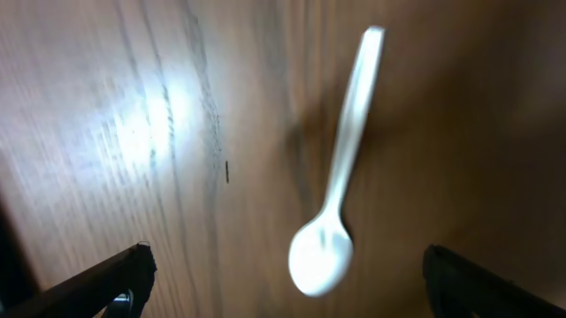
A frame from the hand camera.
> Need the farther of pixel <470, 141> and pixel <261, 292> from the camera.
Pixel <261, 292>
> Need the farther of pixel <168, 283> and pixel <294, 177> from the camera.
Pixel <168, 283>
> Report the depth value at pixel <384, 136>. I need it in cm.
Approximately 15.9 cm
> what is distance of pixel <75, 136> to the camera
I need it in cm.
Approximately 16.5 cm
